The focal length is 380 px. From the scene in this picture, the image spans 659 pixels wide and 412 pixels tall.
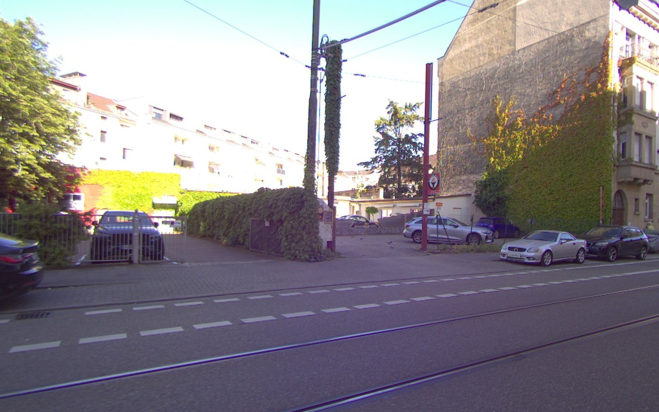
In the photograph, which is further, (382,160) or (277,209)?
(382,160)

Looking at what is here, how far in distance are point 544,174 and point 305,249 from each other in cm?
2273

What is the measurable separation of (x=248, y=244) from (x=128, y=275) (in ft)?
24.8

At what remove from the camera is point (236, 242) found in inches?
693

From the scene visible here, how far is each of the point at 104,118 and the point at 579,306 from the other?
5388 cm

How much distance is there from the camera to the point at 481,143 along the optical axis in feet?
107

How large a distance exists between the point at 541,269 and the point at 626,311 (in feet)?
21.5

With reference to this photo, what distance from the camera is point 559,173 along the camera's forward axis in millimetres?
26868

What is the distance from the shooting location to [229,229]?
19.0 metres

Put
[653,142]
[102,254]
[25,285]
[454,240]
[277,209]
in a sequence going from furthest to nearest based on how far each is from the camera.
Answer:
[653,142] → [454,240] → [277,209] → [102,254] → [25,285]

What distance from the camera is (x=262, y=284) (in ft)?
29.0

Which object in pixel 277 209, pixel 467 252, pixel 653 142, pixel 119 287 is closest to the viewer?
pixel 119 287

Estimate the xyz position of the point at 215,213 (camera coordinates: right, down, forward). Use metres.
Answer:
(-6.41, 0.43, 21.29)

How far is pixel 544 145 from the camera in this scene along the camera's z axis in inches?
1100

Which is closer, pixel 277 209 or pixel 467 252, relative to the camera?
pixel 277 209

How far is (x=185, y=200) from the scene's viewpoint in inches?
1258

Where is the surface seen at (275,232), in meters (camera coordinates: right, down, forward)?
(-2.05, 0.95, 14.27)

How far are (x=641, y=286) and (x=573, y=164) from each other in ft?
65.6

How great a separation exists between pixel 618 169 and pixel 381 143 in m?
35.3

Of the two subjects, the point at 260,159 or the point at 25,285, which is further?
the point at 260,159

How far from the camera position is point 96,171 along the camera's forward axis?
31.6 metres

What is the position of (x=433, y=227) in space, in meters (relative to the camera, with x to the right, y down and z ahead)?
(5.66, 1.14, 20.58)

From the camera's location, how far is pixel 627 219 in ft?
86.3
